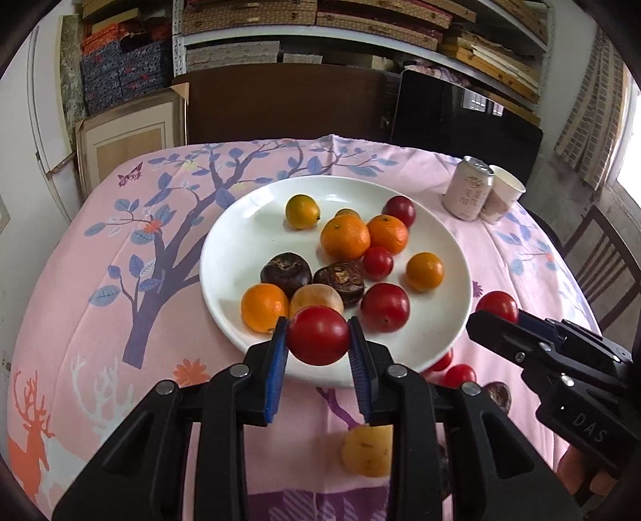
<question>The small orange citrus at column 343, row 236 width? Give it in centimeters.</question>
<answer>4 centimeters</answer>
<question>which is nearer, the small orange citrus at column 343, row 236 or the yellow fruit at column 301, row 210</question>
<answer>the small orange citrus</answer>
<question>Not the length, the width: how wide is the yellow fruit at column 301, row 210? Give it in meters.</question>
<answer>0.04 meters</answer>
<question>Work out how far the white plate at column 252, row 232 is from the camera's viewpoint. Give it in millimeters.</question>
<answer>253 millimeters</answer>
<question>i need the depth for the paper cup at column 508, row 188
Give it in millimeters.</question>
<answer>279 millimeters</answer>
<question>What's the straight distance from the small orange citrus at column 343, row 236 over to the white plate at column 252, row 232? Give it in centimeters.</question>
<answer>10 centimeters</answer>
